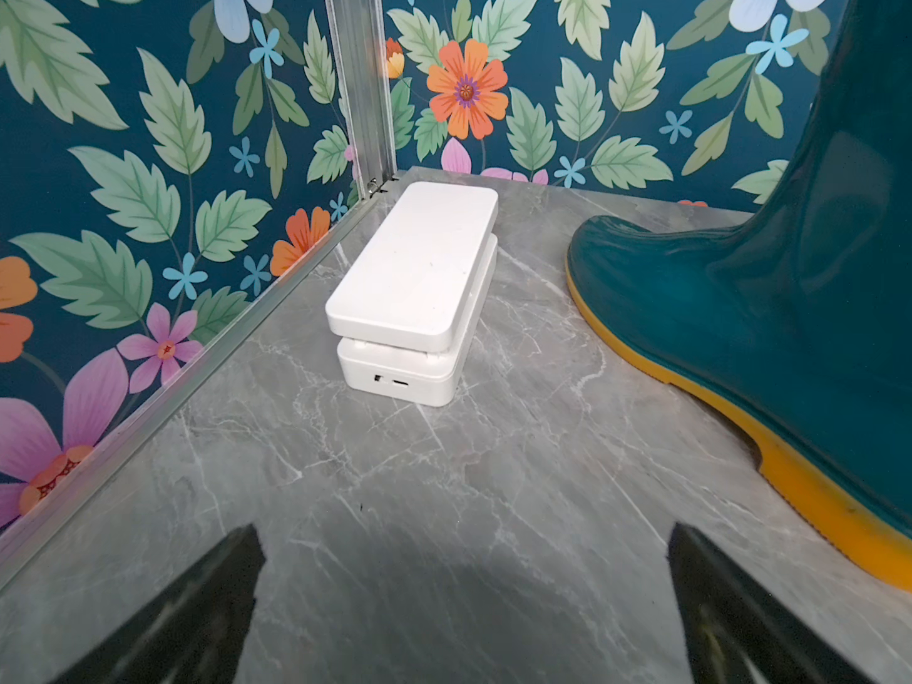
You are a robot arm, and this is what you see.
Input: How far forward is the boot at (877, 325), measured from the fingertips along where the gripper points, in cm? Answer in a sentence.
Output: The along-axis distance from the fingertips to the boot at (877, 325) works out to 7.2 cm.
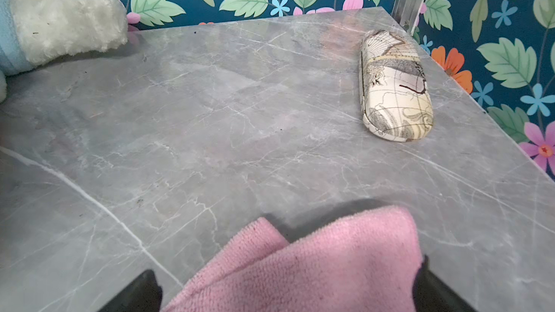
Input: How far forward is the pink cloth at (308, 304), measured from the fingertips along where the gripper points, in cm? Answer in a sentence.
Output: The along-axis distance from the fingertips to the pink cloth at (308, 304) works out to 1.8 cm.
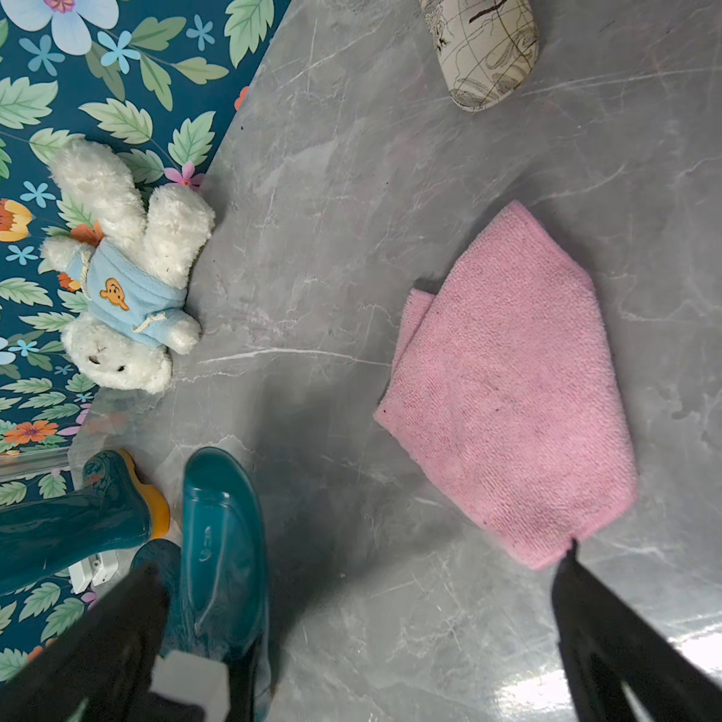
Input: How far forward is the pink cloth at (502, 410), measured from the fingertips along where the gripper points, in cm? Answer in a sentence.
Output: The along-axis distance from the fingertips to the pink cloth at (502, 410) works out to 15.2 cm.
